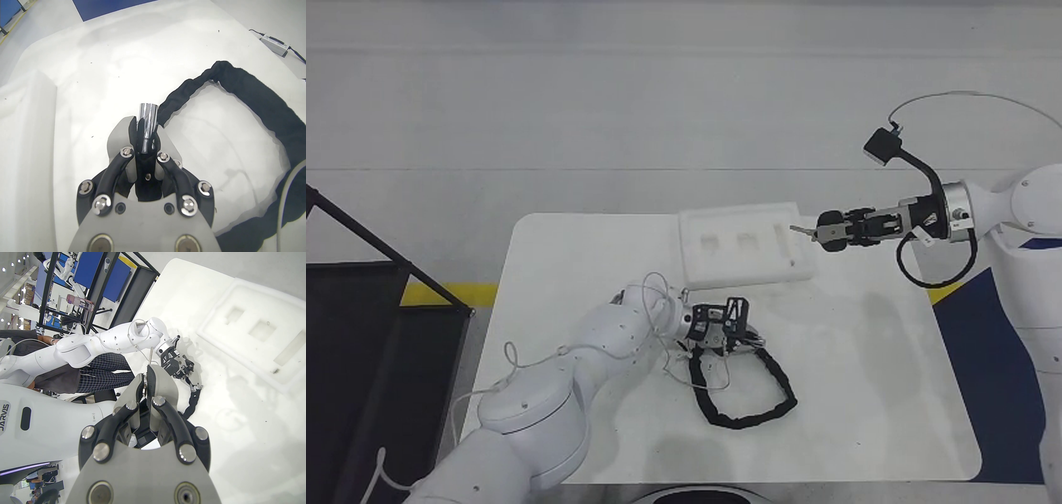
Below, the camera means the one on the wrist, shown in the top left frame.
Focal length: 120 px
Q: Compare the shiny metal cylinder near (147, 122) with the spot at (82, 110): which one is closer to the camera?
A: The shiny metal cylinder near (147, 122).
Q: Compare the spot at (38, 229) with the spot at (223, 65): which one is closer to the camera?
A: The spot at (38, 229).
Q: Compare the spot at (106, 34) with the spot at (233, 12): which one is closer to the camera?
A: The spot at (106, 34).
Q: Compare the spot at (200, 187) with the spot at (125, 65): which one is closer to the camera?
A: The spot at (200, 187).
